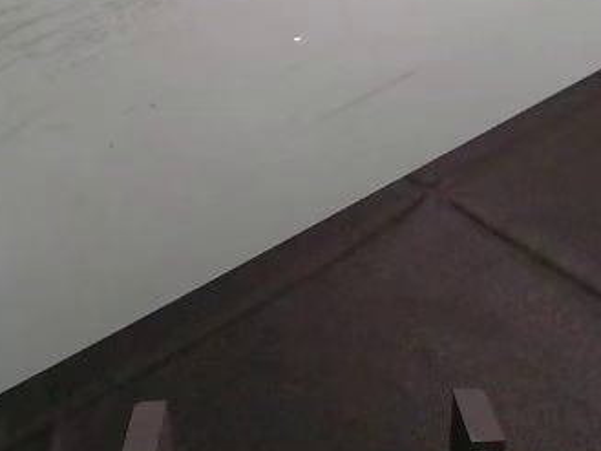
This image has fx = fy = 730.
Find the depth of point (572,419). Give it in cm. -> The camera sees point (572,419) at a depth of 33.4 centimetres.
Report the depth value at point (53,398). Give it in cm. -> The distance from the camera to point (53,398) is 53.7 centimetres.
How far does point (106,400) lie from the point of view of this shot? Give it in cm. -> The camera is separated from point (106,400) by 50.9 centimetres.
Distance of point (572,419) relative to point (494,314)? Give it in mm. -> Measured in 3D, the distance from point (494,314) to point (572,419) is 93 millimetres.
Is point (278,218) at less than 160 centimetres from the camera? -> Yes.
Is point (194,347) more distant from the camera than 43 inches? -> No.
